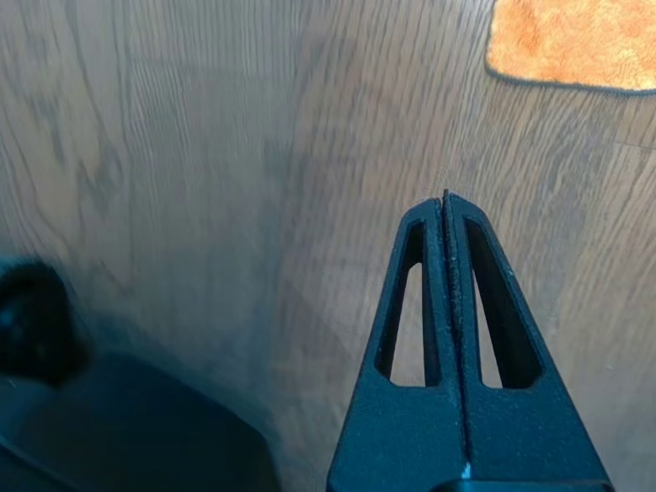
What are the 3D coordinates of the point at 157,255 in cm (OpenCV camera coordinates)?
(-14.6, 0.8, 49.5)

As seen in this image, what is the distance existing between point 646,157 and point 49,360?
0.519 meters

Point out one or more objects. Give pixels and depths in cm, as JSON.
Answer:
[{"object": "floor", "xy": [194, 99], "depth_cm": 42.8}, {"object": "cloth", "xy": [598, 8], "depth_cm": 34.3}]

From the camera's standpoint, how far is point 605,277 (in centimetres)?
43.2

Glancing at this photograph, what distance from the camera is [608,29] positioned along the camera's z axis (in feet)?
1.137

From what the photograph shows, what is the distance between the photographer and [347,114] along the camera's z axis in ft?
1.354

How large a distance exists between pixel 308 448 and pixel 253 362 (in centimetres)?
11.8

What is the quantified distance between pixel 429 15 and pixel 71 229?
34.8 centimetres

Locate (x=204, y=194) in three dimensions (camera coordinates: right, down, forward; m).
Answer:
(-0.100, -0.043, 0.462)

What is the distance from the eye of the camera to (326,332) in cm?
50.2

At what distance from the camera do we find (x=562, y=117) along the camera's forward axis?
384 millimetres

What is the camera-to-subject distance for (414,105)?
0.401 metres

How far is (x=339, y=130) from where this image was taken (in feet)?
1.374

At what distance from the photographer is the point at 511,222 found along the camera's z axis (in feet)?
1.398

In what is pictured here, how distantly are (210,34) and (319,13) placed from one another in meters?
0.082
